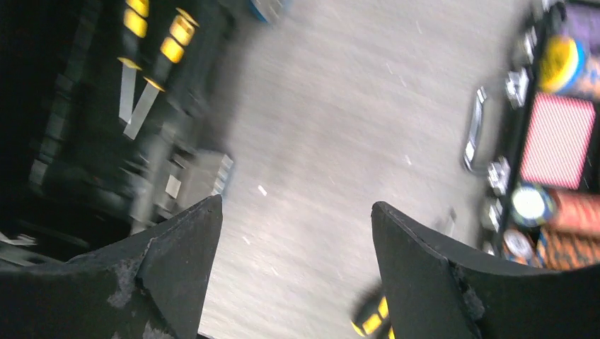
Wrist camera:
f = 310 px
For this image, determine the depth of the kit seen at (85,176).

14 inches

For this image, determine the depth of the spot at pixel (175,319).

4 inches

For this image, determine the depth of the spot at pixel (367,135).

14 inches

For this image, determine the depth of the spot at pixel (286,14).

14 inches

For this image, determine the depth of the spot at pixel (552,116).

13 inches

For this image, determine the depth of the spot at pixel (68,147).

14 inches

